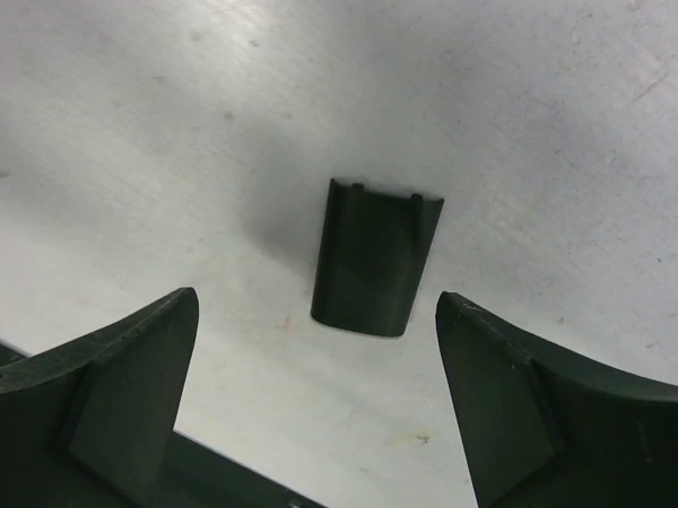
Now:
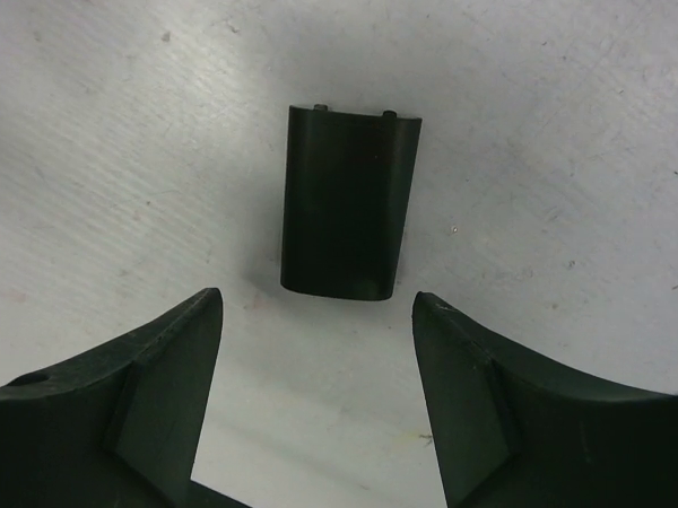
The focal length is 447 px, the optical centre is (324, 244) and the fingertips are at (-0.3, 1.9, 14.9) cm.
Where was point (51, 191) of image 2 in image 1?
[118, 223]
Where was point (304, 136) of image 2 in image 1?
[342, 209]
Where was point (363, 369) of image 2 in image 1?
[374, 382]
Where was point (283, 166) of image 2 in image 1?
[320, 224]
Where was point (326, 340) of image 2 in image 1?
[344, 358]
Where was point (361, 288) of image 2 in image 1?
[378, 328]
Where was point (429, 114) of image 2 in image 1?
[451, 197]
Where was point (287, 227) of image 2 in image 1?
[320, 275]
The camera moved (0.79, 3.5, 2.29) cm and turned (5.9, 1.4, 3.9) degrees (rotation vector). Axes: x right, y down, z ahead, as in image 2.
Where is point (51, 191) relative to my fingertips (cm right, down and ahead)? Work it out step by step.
Match in image 1: (118, 223)
Lens distortion: small
Corrected for the turn = (118, 223) rotated by (-5.9, -1.4, -3.9) degrees = (105, 284)
Shift in y = 284 - 191 = 93 px
Pixels from centre = 284 - 244 = 40 px
Depth = (focal length * move down - pixels from centre * move ahead) / shift = (447 * 3.5 - 40 * 2.29) / 93 = (1564.5 - 91.6) / 93 = 1472.9 / 93 = 15.8 cm
Right of the camera ≈ -9.8 cm
Down from the camera ≈ -1.9 cm
Offset = (right, down, depth) - fingertips = (-9.8, -1.9, 15.8) - (-0.3, 1.9, 14.9) = (-9.5, -3.8, 0.9) cm
Between the fingers? no
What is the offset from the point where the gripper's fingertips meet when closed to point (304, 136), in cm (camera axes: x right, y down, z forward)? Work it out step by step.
Match in image 1: (342, 209)
Lens distortion: small
Corrected for the turn = (342, 209) rotated by (-5.9, -1.4, -3.9) degrees = (330, 254)
Shift in y = 254 - 136 = 118 px
Pixels from centre = 254 - 244 = 10 px
Depth = (focal length * move down - pixels from centre * move ahead) / shift = (447 * 3.5 - 10 * 2.29) / 118 = (1564.5 - 22.9) / 118 = 1541.6 / 118 = 13.1 cm
Right of the camera = (x - centre x) * depth / focal length = (304 - 324) * 13.1 / 447 = -0.6 cm
Down from the camera = (y - centre y) * depth / focal length = (136 - 244) * 13.1 / 447 = -3.2 cm
Offset = (right, down, depth) - fingertips = (-0.6, -3.2, 13.1) - (-0.3, 1.9, 14.9) = (-0.3, -5.1, -1.8) cm
Between the fingers? no
